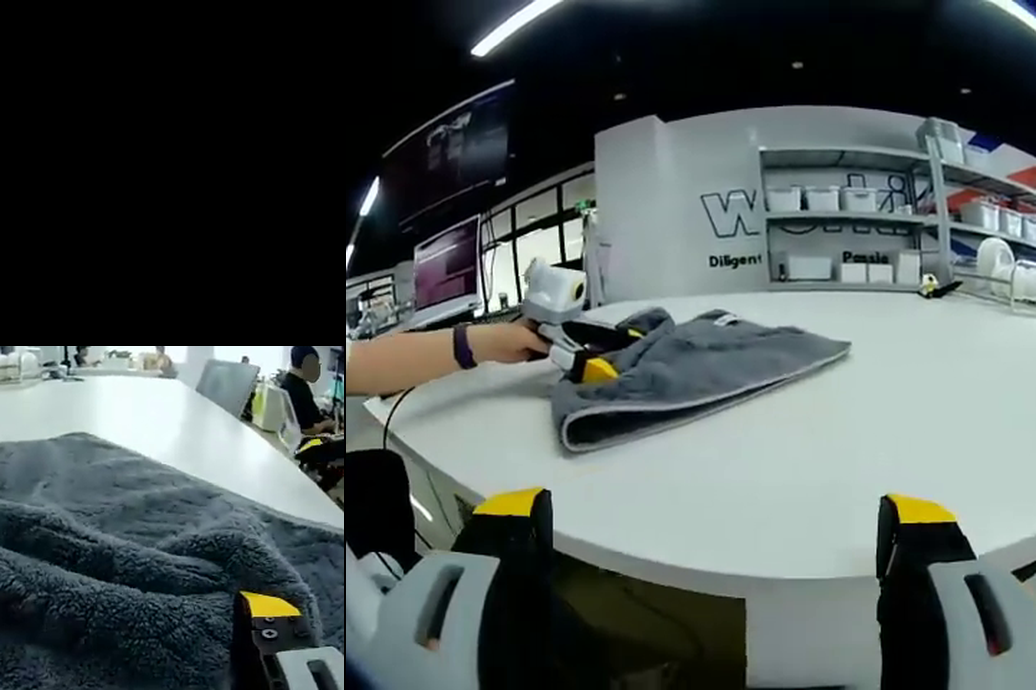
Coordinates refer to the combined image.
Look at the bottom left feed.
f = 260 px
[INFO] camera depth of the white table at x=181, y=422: 49.0 centimeters
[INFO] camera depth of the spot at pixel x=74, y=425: 39.9 centimeters
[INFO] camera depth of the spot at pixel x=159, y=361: 335.7 centimeters
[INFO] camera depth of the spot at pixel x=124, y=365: 292.1 centimeters
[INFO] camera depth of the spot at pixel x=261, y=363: 551.9 centimeters
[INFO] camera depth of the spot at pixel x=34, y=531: 11.9 centimeters
